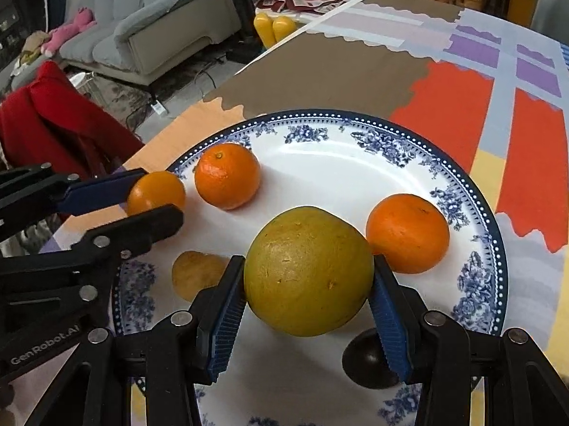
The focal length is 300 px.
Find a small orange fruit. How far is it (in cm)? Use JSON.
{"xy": [408, 230], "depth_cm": 12.2}
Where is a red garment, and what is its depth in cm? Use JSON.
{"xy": [90, 141], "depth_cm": 31.2}
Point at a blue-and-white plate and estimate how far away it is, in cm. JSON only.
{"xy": [285, 409], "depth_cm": 10.1}
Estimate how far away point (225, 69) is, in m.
1.773
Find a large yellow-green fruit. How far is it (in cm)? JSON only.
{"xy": [309, 264], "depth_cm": 9.1}
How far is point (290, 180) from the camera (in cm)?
18.5
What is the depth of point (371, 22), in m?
0.355
